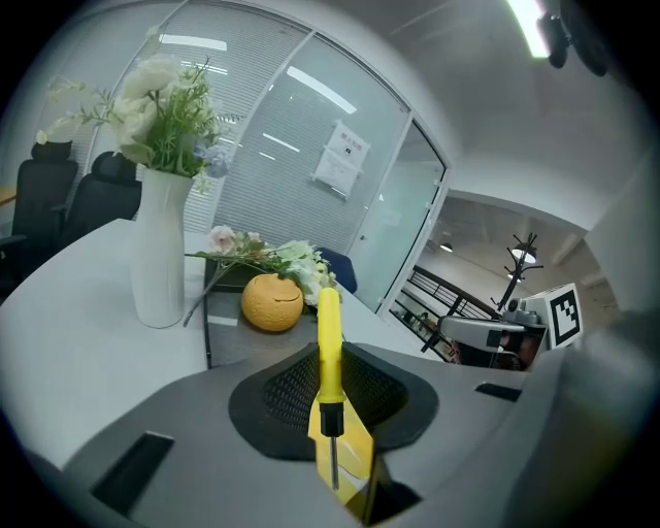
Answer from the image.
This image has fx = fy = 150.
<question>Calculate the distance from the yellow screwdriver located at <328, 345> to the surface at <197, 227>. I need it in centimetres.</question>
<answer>110.6</answer>
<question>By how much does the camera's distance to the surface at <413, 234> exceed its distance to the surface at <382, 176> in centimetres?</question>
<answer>58.6</answer>
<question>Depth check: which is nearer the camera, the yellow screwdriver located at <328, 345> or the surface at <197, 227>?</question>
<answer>yellow screwdriver located at <328, 345></answer>
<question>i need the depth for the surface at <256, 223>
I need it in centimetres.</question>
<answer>97.1</answer>
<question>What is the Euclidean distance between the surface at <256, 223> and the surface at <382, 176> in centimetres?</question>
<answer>111.2</answer>
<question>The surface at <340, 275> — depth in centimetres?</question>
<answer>107.4</answer>
